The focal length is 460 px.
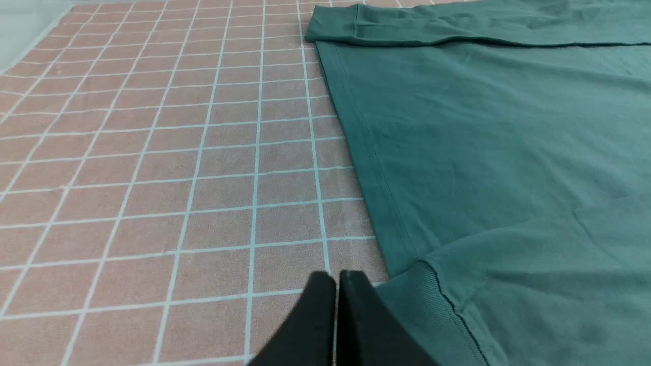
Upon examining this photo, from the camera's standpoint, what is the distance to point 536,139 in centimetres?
38.6

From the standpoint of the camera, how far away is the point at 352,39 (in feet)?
1.792

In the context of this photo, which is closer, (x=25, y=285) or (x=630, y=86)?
(x=25, y=285)

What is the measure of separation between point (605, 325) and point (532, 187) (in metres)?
0.116

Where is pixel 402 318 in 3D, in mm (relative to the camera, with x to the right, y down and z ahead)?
(42, 74, 261)

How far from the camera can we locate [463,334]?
252 millimetres

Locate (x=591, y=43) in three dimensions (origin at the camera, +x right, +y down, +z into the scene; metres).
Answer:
(0.302, -0.167, 0.529)

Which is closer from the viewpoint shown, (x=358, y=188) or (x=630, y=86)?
(x=358, y=188)

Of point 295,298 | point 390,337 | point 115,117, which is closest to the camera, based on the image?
point 390,337

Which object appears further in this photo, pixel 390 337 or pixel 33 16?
pixel 33 16

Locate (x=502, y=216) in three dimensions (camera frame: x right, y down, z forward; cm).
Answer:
(12.2, 2.0, 32.1)

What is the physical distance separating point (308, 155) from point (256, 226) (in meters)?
0.090

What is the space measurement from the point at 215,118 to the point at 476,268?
274 mm

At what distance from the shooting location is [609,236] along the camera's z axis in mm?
305

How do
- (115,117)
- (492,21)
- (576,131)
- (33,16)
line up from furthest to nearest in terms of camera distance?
1. (33,16)
2. (492,21)
3. (115,117)
4. (576,131)

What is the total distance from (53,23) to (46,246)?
465 mm

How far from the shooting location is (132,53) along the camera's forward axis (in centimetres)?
55.5

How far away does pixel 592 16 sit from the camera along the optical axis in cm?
59.4

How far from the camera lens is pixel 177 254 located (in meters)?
0.305

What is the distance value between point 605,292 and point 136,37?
1.904ft

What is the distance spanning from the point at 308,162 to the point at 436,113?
13.6cm

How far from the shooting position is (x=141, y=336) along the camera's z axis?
0.259 meters

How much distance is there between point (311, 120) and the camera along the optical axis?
42.7 centimetres
